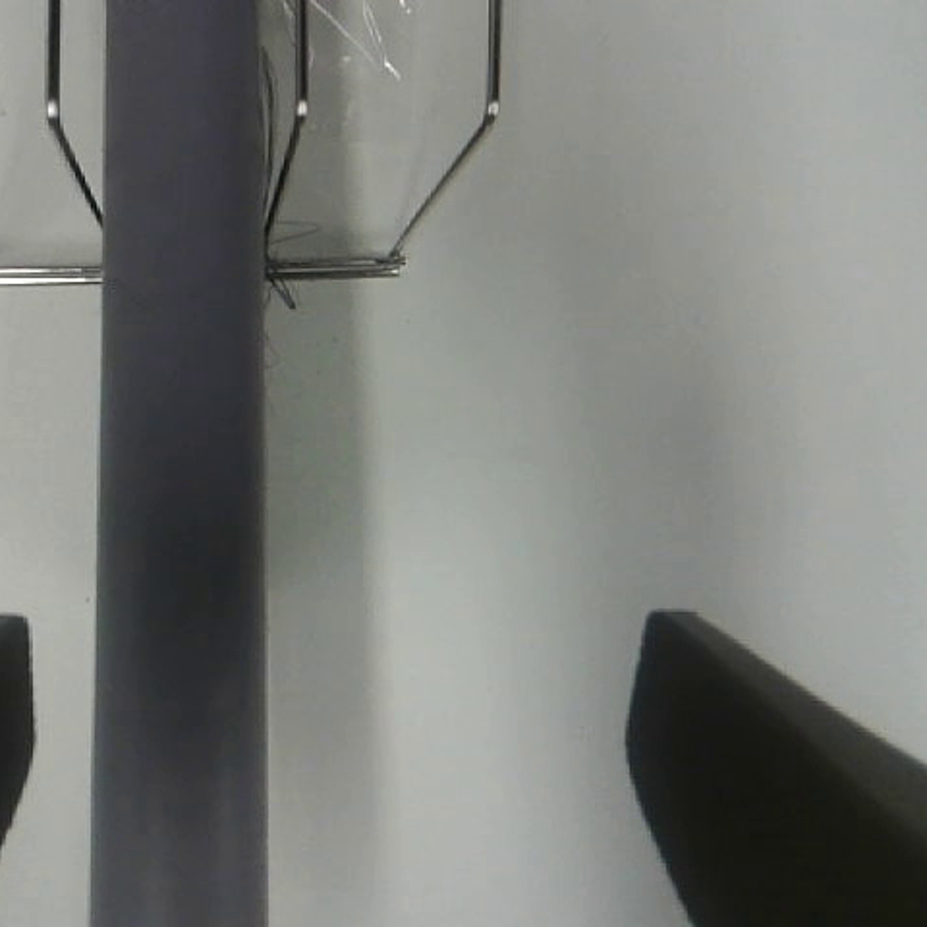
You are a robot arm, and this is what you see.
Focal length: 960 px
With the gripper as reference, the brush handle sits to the left.
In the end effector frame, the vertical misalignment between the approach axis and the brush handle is 6 mm up.
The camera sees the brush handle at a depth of 153 mm.
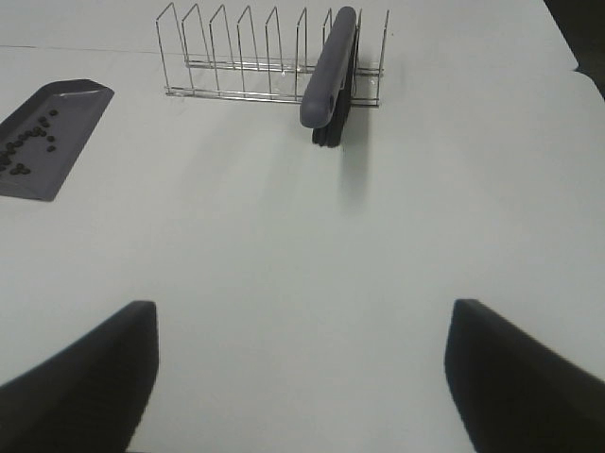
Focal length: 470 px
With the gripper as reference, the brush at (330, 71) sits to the right.
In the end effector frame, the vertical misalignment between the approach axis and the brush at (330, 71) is 33 mm up.
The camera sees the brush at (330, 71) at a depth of 478 mm.
